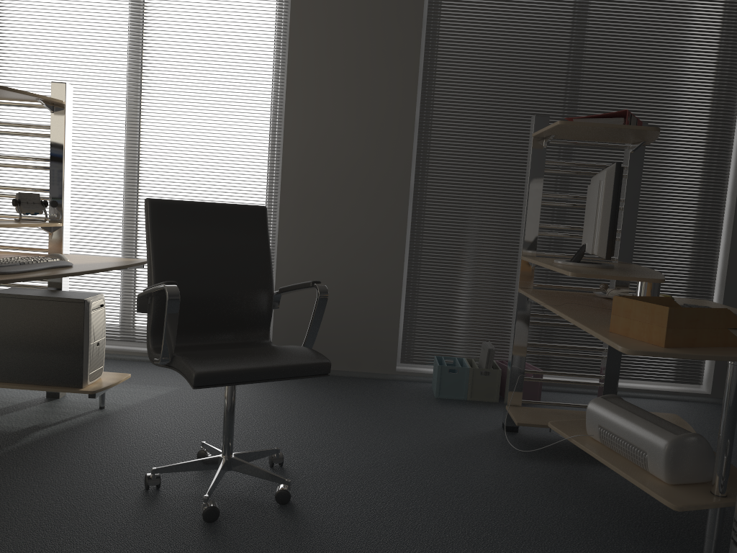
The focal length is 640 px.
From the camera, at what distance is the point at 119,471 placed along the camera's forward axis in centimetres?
245

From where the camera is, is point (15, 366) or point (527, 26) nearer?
point (15, 366)

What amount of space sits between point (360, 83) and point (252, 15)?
0.85m

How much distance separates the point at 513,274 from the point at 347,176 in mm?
1218

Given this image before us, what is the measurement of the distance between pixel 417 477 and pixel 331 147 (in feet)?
7.00

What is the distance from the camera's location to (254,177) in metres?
4.14

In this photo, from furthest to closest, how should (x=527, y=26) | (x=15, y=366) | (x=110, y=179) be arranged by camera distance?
(x=110, y=179) → (x=527, y=26) → (x=15, y=366)

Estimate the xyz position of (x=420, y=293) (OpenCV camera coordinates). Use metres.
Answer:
(0.33, 0.11, 4.07)

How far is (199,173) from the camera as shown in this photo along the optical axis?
4.14m

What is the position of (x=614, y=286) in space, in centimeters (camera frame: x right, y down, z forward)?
(121, 5, 313)

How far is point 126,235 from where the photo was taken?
161 inches

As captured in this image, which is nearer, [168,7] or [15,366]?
[15,366]

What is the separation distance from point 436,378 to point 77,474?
2.00 meters

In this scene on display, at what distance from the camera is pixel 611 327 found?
6.60ft

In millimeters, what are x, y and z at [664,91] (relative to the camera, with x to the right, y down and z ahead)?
(1821, -1135, 3925)

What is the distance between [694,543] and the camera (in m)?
2.19

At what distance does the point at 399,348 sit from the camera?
4192 millimetres

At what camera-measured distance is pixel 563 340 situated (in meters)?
4.09

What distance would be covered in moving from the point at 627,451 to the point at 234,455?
4.56 ft

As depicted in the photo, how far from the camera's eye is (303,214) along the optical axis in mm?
3969

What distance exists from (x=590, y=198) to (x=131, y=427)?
228cm

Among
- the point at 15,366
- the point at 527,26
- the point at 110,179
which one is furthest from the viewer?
the point at 110,179

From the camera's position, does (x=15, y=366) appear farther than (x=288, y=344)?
No
